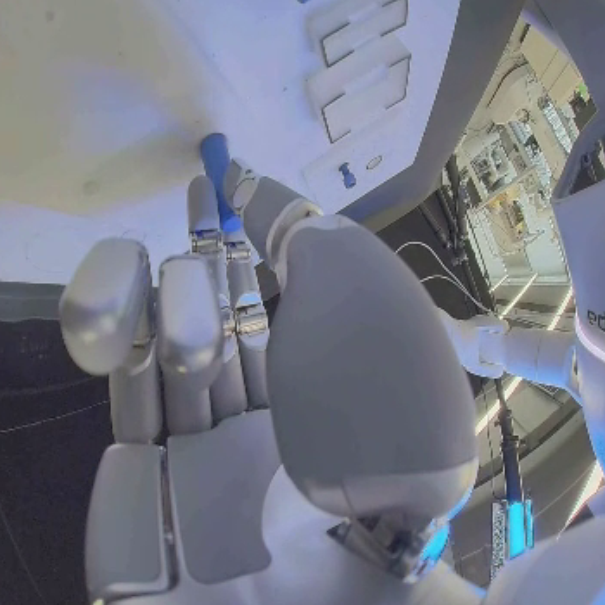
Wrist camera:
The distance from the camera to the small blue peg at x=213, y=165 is 11.6 cm.
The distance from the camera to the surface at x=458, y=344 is 40.9 cm.
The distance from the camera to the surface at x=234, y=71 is 9.3 cm.
